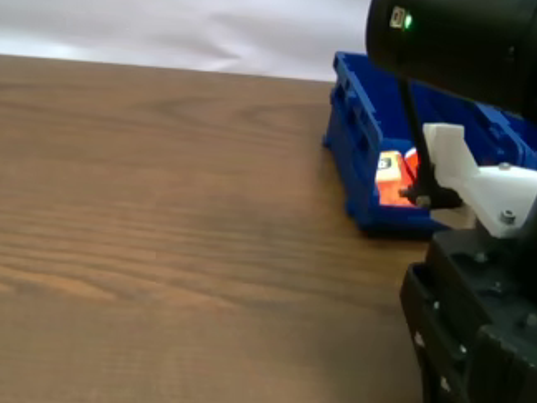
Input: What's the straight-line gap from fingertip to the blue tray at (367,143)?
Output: about 12.3 inches
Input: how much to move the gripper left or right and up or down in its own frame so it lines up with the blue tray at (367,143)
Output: 4.0 inches to the right / 3.4 inches down
